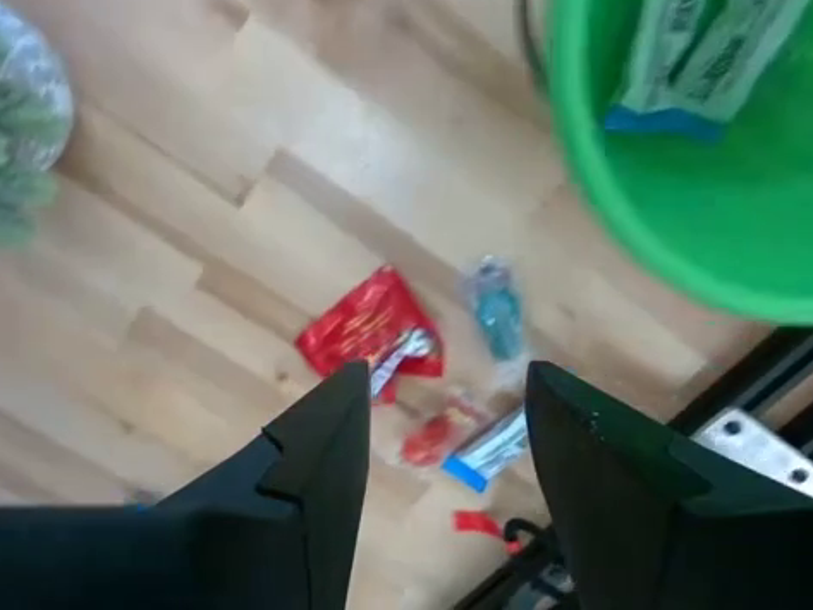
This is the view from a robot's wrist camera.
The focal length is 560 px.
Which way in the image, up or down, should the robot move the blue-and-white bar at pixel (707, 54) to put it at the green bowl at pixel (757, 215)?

down

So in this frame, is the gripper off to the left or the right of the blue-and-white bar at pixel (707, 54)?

left

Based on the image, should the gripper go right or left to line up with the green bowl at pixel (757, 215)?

right

